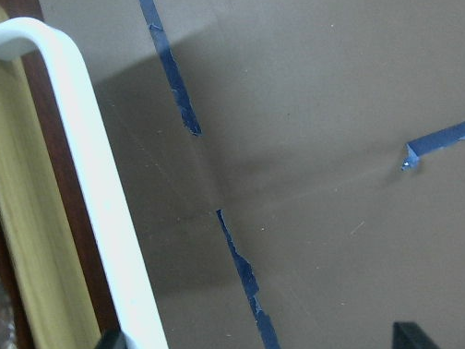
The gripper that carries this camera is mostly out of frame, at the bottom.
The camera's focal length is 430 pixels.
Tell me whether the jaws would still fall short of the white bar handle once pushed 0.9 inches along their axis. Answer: no
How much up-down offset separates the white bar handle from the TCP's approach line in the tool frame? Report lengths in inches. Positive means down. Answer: -4.4
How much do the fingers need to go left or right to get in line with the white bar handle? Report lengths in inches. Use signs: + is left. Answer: +3.6
